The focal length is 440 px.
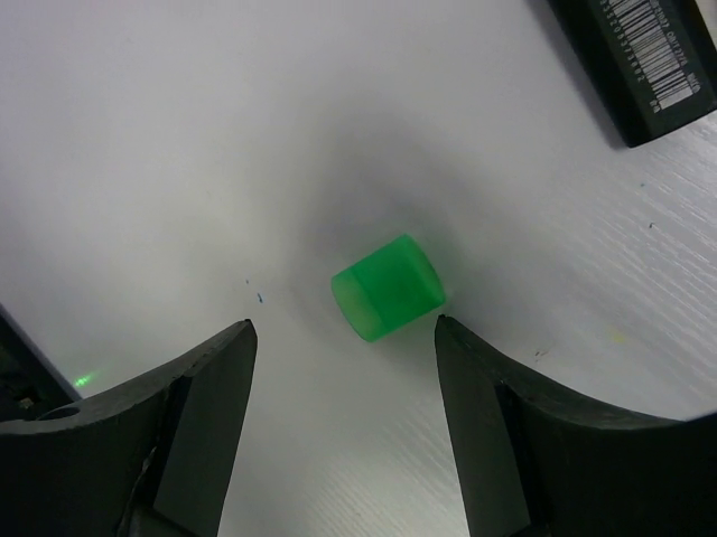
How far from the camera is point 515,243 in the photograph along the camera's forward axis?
0.14m

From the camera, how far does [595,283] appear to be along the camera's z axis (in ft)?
0.42

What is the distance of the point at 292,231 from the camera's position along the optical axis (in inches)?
6.57

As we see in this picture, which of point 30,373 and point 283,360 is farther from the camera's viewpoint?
point 30,373

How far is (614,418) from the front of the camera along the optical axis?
6.5 centimetres

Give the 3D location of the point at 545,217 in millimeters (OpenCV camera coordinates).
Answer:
(55, -16, 131)

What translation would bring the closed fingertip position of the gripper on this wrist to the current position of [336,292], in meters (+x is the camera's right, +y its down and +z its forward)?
(-0.003, -0.012, 0.008)

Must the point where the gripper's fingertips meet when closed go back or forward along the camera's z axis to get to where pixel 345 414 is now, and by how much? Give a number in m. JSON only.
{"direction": "forward", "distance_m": 0.024}

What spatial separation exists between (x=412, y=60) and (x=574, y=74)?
0.05m

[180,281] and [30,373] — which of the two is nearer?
[180,281]

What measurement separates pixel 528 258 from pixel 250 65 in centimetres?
11.9

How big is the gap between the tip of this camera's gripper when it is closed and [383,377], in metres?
0.03

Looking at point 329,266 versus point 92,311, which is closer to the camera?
point 329,266

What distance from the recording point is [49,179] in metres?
0.22

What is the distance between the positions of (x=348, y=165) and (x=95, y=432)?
11.4 cm

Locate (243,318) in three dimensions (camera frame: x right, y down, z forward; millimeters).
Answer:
(-49, 19, 185)

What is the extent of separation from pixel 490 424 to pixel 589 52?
0.09 meters

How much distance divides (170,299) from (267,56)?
0.11 metres

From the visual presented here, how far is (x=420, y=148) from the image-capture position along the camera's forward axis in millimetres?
142

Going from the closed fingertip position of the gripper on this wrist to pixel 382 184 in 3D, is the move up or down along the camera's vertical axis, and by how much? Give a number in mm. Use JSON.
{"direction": "up", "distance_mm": 49}

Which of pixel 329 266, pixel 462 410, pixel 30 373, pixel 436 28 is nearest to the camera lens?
pixel 462 410

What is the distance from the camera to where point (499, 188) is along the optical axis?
135 mm

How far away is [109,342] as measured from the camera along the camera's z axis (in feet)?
0.73

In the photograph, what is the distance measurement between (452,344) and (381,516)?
9.6 cm

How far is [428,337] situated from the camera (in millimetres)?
153

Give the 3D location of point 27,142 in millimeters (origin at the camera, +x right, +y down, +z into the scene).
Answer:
(-168, -65, 220)

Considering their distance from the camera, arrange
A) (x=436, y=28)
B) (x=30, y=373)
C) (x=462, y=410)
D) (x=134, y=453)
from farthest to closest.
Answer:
(x=30, y=373) > (x=436, y=28) > (x=462, y=410) > (x=134, y=453)
